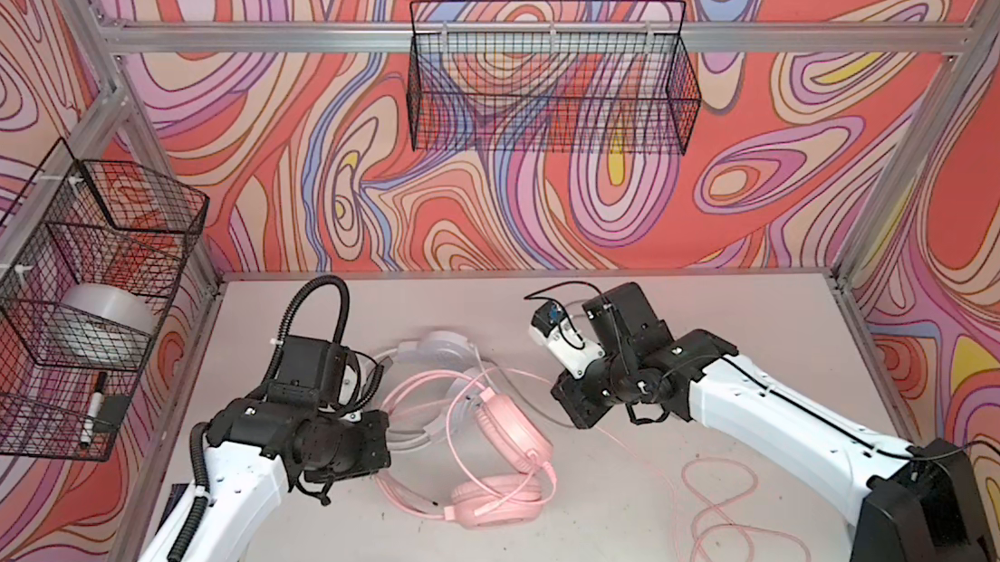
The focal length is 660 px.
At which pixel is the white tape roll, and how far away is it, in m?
(90, 322), 0.709 m
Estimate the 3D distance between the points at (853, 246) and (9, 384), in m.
1.314
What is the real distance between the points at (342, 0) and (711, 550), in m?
0.908
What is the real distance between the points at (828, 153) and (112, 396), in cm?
111.9
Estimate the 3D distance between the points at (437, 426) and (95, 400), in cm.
42.9
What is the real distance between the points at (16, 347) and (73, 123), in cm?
33.8
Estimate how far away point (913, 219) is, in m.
1.093
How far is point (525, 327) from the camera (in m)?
0.808
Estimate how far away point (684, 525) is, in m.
0.933
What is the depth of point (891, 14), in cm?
93.8
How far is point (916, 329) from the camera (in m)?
1.089
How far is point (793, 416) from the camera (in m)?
0.550
